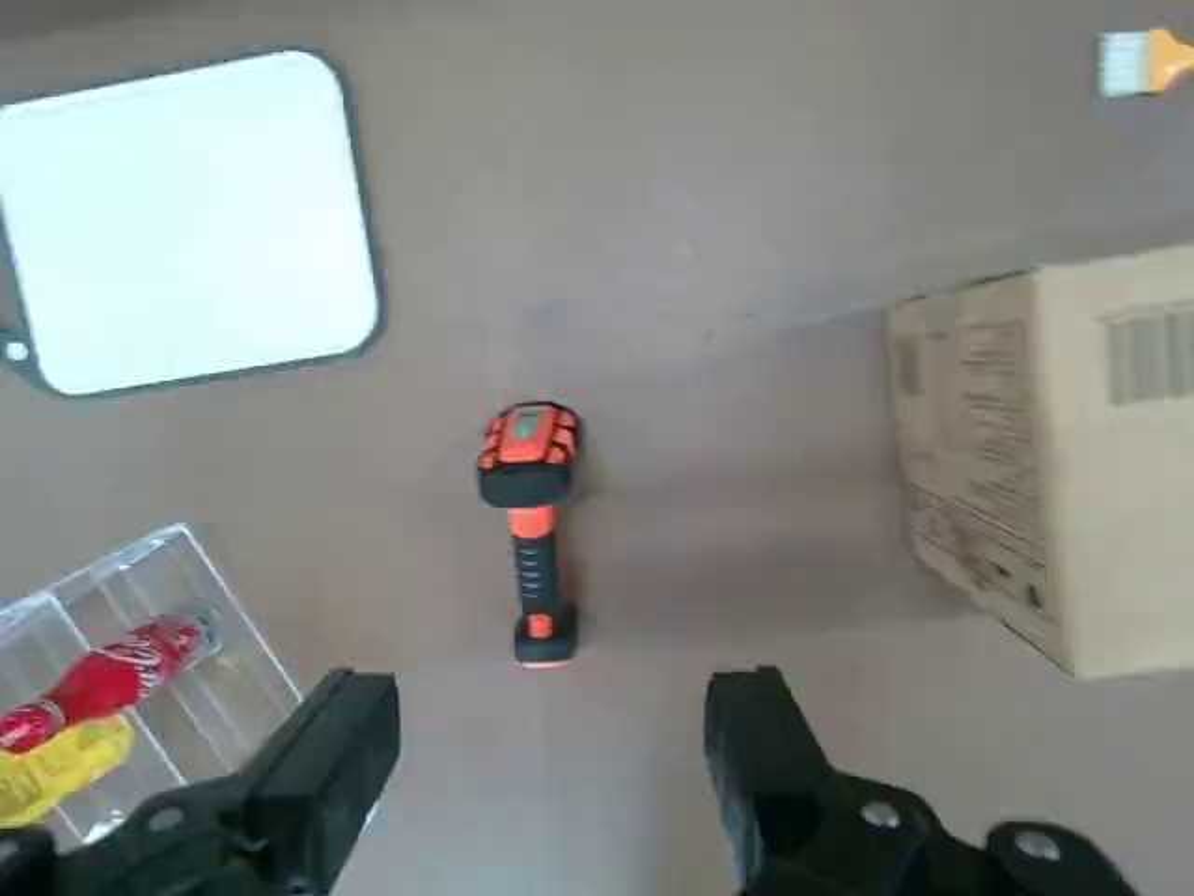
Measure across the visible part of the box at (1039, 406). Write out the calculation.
Physical size ≈ 19.5 cm
Edge pixels: (1039, 269), (1039, 648)
Apparent size = 648 - 269 = 379 px
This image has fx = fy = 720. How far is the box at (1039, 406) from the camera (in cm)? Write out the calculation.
Depth = focal length · physical size / apparent size = 720 · 19.5 / 379 = 37.0 cm
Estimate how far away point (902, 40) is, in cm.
53.1
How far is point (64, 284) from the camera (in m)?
0.604
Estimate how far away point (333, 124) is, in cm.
56.8
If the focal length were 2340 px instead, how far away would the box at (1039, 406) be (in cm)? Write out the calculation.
Depth = focal length · physical size / apparent size = 2340 · 19.5 / 379 = 120.4 cm
